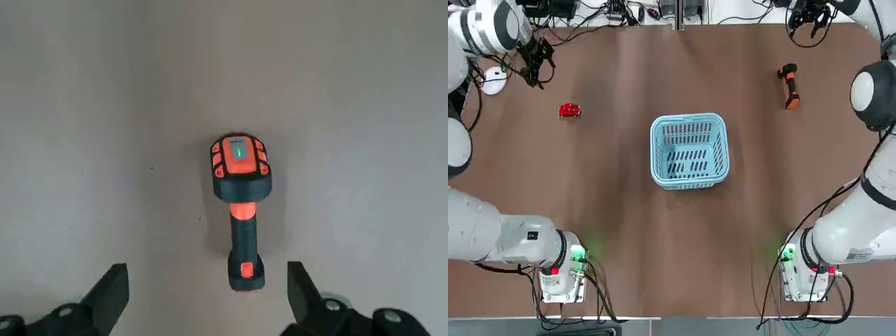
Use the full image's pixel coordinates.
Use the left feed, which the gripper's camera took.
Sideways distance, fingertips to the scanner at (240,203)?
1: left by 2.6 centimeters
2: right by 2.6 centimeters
2
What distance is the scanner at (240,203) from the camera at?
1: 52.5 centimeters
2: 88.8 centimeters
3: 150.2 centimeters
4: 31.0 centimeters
4
